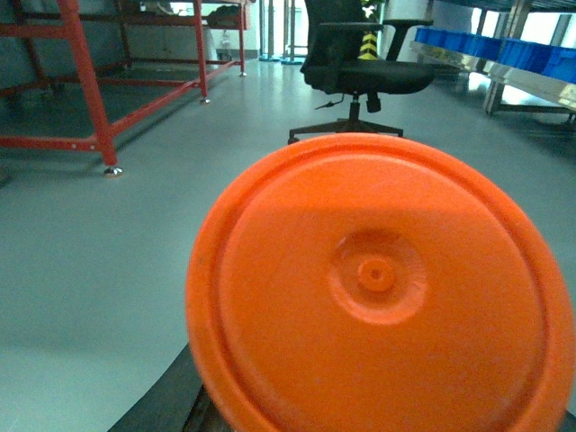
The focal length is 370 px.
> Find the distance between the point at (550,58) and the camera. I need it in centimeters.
189 cm, roughly.
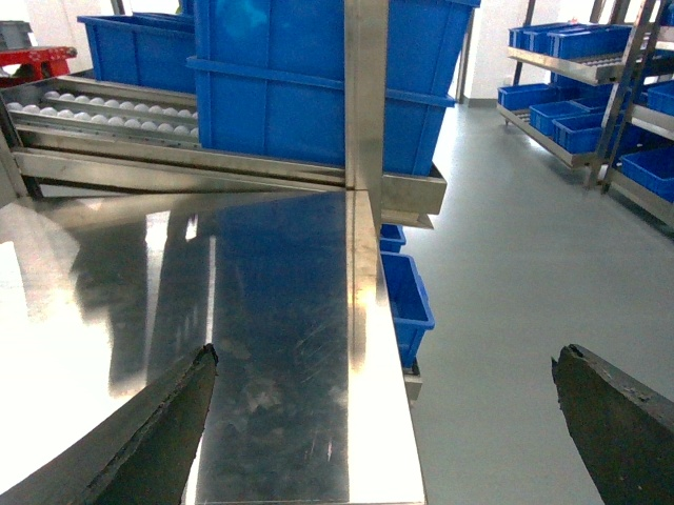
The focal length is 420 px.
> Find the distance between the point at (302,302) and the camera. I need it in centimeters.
47 cm, roughly.
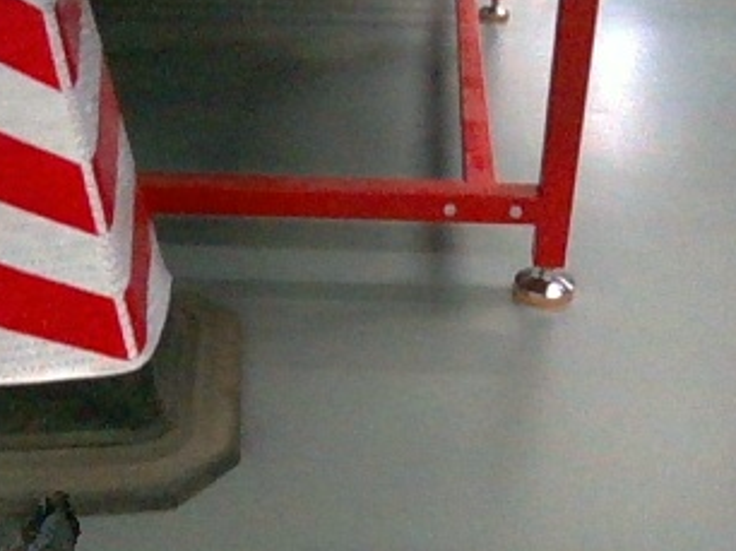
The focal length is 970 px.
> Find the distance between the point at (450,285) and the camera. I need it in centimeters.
128 cm, roughly.
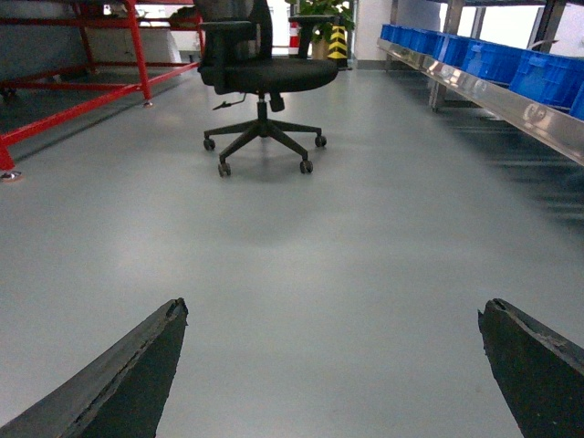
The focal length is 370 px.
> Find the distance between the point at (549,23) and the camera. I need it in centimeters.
232 cm, roughly.
